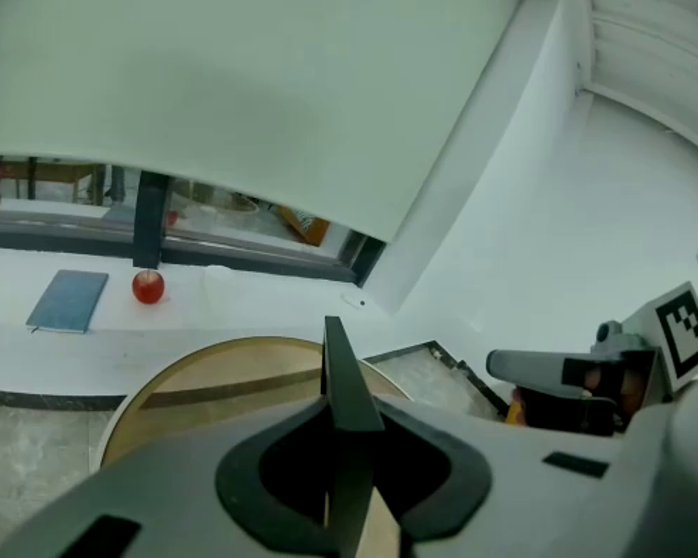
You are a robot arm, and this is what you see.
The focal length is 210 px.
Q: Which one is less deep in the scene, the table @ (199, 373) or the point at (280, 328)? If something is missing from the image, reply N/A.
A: the table @ (199, 373)
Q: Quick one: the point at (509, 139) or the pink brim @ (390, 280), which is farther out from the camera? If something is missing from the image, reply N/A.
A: N/A
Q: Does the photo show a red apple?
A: yes
